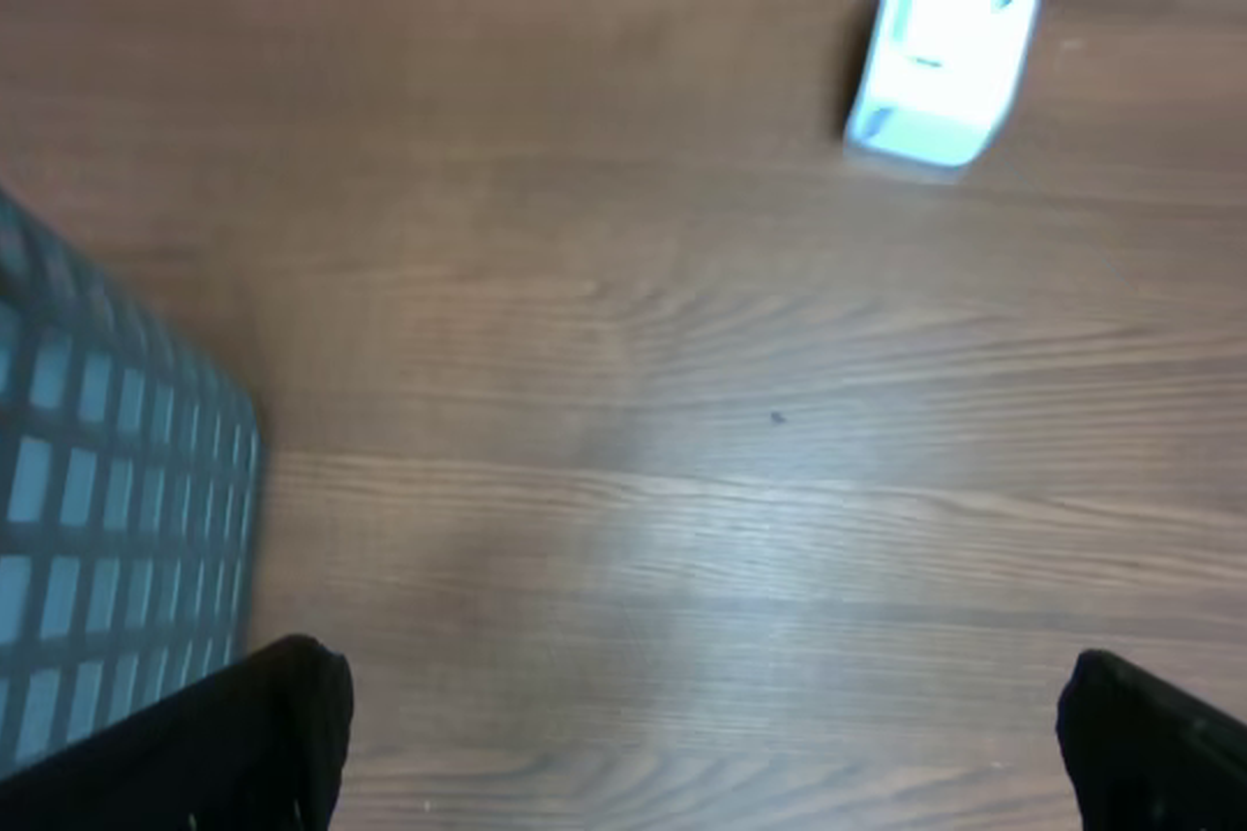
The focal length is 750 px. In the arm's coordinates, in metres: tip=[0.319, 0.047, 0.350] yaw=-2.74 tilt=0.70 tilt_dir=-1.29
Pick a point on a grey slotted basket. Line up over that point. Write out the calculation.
Grey slotted basket: at (107, 428)
Where the gripper would land: (637, 618)
Gap right in the picture ≈ -0.198 m
Gap up in the picture ≈ 0.069 m
Picture right, in the arm's axes = (cos(yaw), sin(yaw)) = (cos(-2.74), sin(-2.74)) = (-0.920, -0.391)
Picture up, in the arm's axes = (-sin(yaw), cos(yaw)) = (0.391, -0.920)
Move = gap right × picture right + gap up × picture up = -0.198 × (-0.920, -0.391) + 0.069 × (0.391, -0.920) = (0.209, 0.014) m
Target = tip + move = (0.319, 0.047) + (0.209, 0.014) = (0.528, 0.061) m
Distance to move = √(0.209² + 0.014²) = 0.209 m
Already lined up (within 0.02 m)? 0.209 ≥ 0.02, so no
